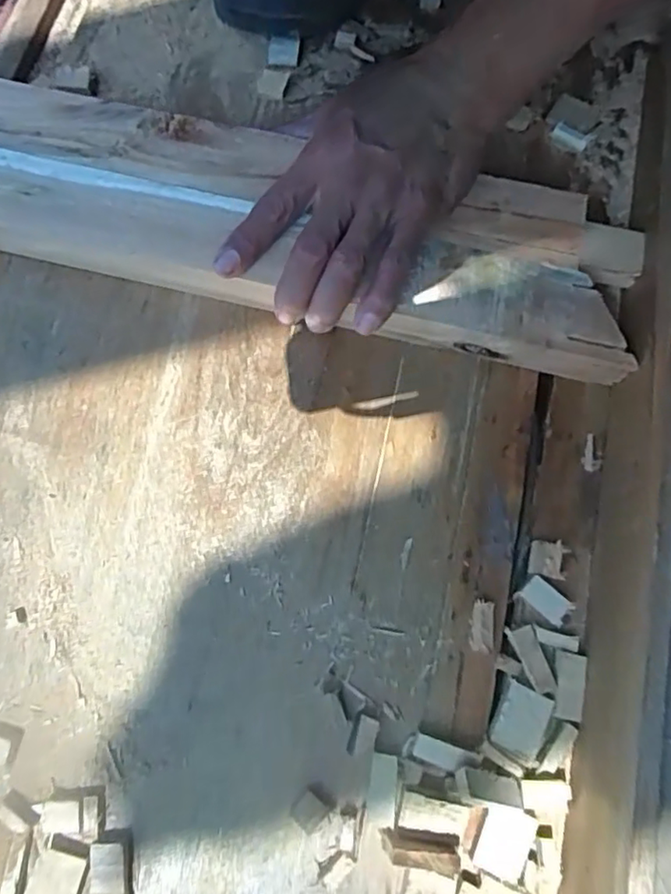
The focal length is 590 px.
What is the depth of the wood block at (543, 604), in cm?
30.7
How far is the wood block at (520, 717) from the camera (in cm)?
29.0
